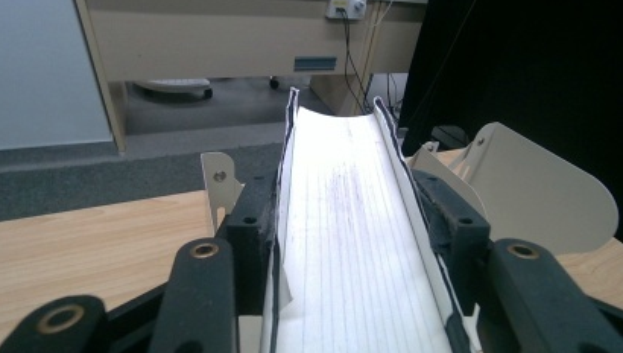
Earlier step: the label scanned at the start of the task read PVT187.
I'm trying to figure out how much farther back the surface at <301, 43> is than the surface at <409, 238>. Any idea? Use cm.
140
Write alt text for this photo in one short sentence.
A curved, white-lined channel held between black gripper parts above a wood-coloured surface in an office-like room.
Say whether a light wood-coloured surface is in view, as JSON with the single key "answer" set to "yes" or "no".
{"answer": "yes"}
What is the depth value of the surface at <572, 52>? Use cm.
118
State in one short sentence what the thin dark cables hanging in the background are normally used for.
They are normally used to carry electrical power or signals to devices.
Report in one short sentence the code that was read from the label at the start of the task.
The label scanned at the start read PVT187.
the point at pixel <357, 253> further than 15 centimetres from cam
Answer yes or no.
No
